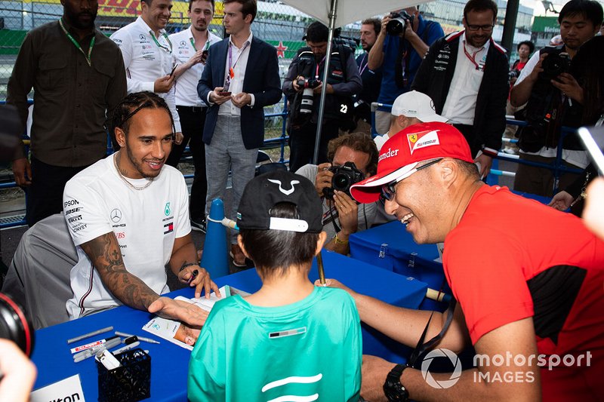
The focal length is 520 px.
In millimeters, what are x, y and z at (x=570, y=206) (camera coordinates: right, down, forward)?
(1826, 36, 3572)

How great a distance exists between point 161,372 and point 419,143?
1124 mm

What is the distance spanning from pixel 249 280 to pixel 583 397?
1.37 metres

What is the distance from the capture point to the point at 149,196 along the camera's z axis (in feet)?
8.08

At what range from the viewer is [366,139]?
11.0 ft

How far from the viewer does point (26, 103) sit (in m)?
3.75

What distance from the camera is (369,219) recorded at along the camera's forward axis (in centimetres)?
351

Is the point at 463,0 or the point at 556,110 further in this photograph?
the point at 463,0

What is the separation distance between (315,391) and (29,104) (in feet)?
14.7

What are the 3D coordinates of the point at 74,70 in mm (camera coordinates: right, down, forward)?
(-1623, -932, 3744)

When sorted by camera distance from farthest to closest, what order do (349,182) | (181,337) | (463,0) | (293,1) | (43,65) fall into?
(463,0)
(293,1)
(43,65)
(349,182)
(181,337)

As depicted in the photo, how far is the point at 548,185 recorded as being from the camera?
16.5 feet

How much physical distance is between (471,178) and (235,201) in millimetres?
3226

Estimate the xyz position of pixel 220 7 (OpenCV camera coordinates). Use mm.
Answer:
(-1264, -2983, 8102)

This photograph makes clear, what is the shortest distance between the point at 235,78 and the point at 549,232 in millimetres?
3810

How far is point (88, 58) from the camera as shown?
378 centimetres

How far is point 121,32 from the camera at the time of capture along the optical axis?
15.0 feet

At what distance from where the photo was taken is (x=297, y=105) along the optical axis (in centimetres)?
535

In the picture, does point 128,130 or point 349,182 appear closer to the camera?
point 128,130

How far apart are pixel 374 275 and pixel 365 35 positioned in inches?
187

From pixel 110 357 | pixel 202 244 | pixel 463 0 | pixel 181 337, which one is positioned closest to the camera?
pixel 110 357

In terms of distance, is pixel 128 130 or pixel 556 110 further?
pixel 556 110

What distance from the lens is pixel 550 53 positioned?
450 centimetres
